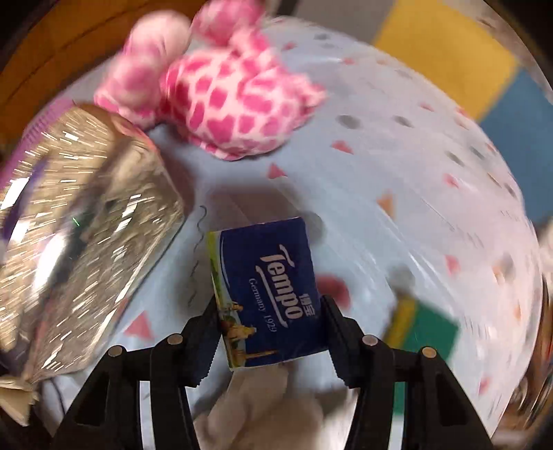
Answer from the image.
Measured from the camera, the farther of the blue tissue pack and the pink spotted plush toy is the pink spotted plush toy.
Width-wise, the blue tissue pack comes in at 1.9 in.
